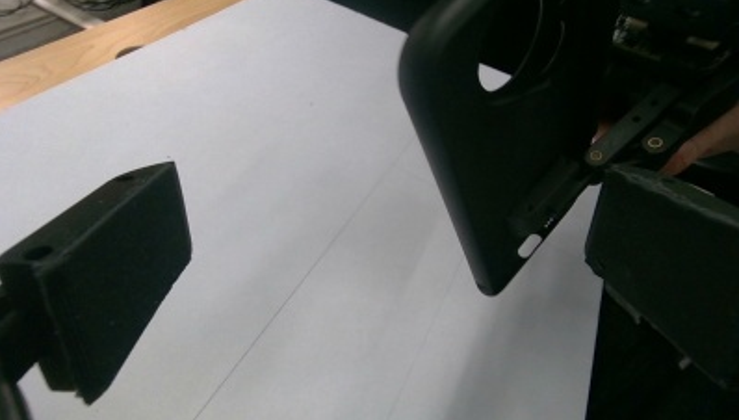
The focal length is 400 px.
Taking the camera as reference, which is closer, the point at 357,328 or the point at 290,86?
the point at 357,328

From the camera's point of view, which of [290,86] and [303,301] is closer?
[303,301]

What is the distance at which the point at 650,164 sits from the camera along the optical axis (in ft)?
0.575

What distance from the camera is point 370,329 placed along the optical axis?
26.8 centimetres

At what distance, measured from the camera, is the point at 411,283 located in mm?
297

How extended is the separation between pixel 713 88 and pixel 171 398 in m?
0.303

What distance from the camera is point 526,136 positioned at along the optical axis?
6.06 inches

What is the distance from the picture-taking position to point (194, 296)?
0.260 meters

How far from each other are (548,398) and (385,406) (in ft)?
0.357

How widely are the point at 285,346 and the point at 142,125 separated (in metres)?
0.240

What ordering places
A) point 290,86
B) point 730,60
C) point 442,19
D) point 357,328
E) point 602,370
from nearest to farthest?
point 442,19, point 730,60, point 357,328, point 602,370, point 290,86

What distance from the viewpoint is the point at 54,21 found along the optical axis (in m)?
1.545

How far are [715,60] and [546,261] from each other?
19.4cm

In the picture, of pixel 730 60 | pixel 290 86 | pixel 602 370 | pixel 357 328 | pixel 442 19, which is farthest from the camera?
pixel 290 86

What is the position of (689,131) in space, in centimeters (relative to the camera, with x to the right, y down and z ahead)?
(14.0, -3.5, 17.8)

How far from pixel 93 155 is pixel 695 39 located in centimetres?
39.3

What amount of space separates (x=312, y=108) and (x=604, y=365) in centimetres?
33.6

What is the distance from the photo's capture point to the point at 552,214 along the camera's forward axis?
0.607 feet

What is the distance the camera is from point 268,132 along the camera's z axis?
37.3 centimetres

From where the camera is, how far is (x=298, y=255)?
0.966ft

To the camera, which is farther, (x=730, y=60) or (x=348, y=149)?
(x=348, y=149)

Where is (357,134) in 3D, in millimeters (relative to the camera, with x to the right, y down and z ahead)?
(-12, -73, 394)

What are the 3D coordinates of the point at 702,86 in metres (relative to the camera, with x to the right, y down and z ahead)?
(0.143, -0.053, 0.174)
